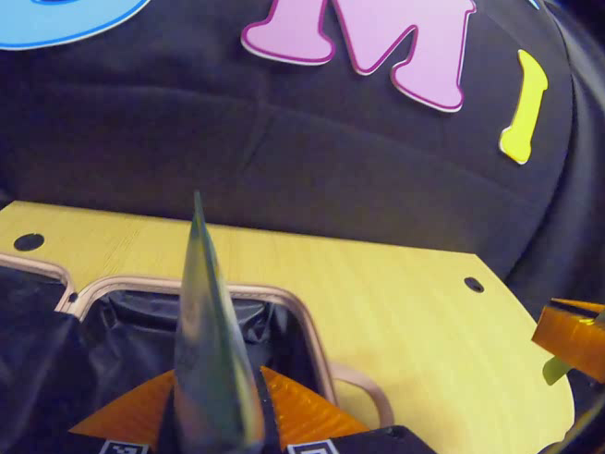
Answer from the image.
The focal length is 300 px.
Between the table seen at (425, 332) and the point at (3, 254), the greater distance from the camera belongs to the table seen at (425, 332).
